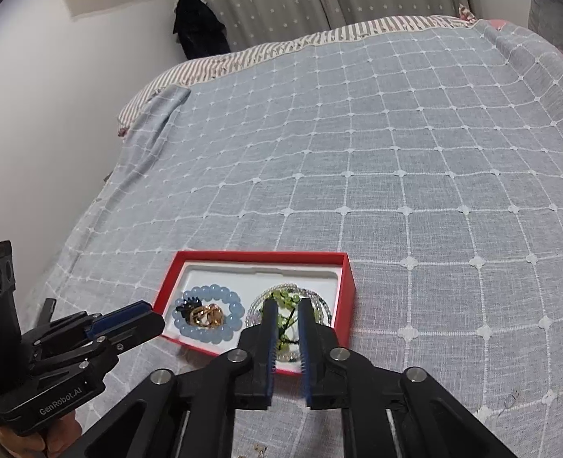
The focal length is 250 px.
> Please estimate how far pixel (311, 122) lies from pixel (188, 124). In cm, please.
47.3cm
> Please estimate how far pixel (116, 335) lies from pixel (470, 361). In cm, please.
26.1cm
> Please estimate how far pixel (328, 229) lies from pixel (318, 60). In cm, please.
57.8cm
